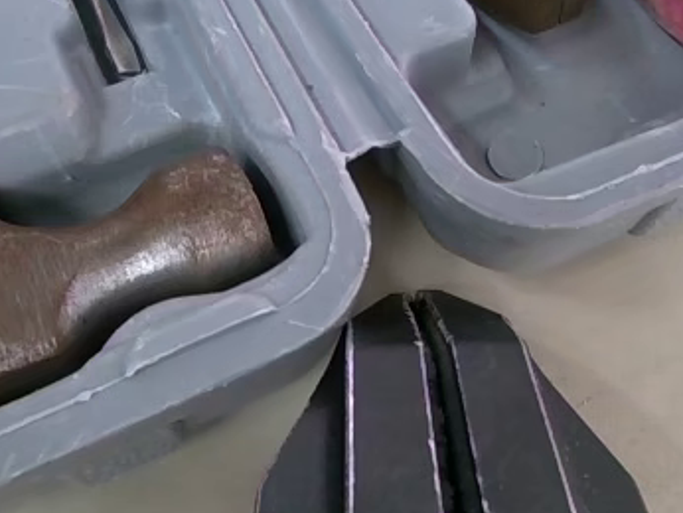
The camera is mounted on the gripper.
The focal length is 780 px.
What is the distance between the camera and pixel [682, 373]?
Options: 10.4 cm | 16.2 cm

10.4 cm

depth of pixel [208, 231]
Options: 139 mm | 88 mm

88 mm

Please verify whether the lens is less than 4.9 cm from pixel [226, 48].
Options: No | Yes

No

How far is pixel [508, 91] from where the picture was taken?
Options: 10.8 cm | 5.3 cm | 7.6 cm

10.8 cm

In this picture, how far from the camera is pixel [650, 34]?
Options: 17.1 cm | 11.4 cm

11.4 cm

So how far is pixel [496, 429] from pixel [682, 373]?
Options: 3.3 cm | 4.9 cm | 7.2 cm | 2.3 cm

4.9 cm

